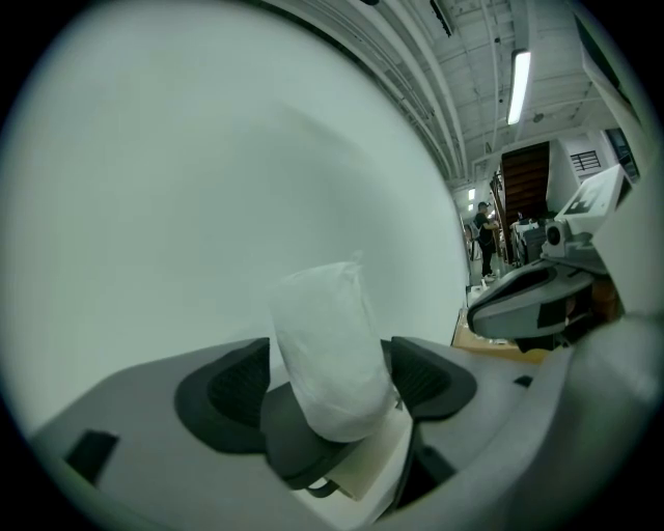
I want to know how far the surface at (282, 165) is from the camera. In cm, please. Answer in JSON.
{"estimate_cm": 18}

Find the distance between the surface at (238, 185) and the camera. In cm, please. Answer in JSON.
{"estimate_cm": 14}

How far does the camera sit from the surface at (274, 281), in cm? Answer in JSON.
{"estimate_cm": 15}

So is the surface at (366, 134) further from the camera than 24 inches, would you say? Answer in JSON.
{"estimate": false}

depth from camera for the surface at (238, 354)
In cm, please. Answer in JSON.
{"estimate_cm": 6}

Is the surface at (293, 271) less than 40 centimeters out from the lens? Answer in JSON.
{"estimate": true}

